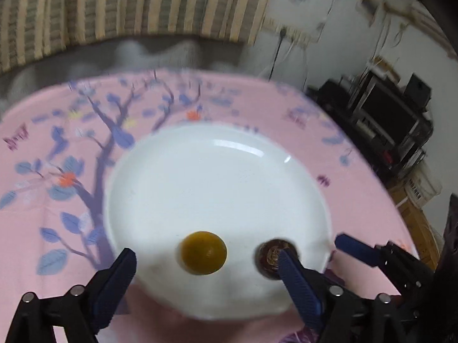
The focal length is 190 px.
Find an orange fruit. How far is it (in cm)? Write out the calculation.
Pixel: (202, 250)
Edges: (180, 253), (226, 253)
Size in the image = 226 - 180 = 46 px
Real size ≈ 4.0 cm
Distance from the camera = focal length · real size / size in the image = 190 · 4.0 / 46 = 16.5 cm
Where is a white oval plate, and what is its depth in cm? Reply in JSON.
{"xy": [222, 180], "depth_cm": 24.7}
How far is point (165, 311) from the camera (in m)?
0.149
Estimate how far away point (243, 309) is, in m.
0.143
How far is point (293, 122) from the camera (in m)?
0.400
